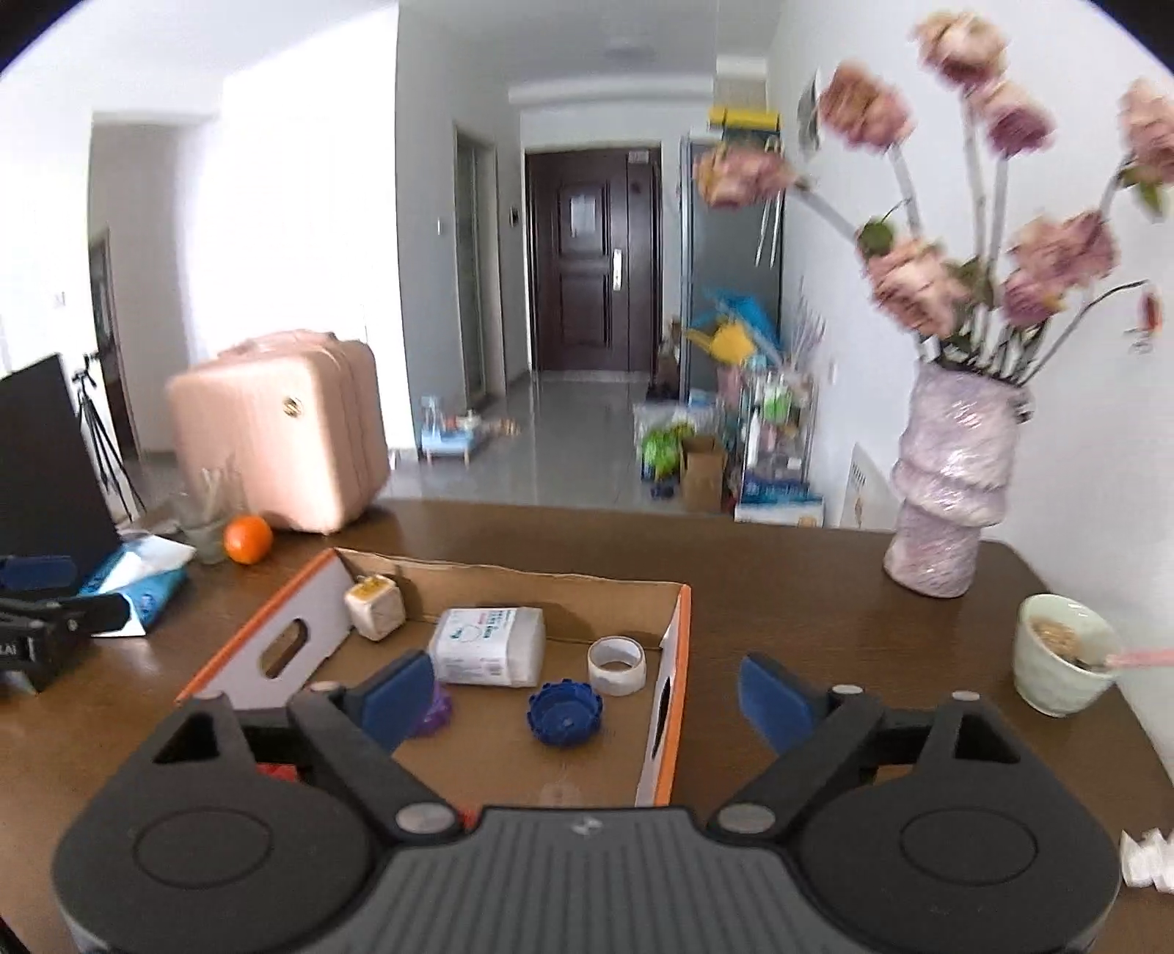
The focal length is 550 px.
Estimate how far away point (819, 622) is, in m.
0.479
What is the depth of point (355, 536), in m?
0.644
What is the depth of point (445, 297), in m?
3.111
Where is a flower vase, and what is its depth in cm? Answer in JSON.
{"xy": [947, 492], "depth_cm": 44.6}
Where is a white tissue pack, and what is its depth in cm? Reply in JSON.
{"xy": [489, 646], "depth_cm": 39.4}
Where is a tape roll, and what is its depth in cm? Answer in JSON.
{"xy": [617, 665], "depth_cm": 42.5}
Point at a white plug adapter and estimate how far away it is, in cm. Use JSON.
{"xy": [376, 606], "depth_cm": 43.9}
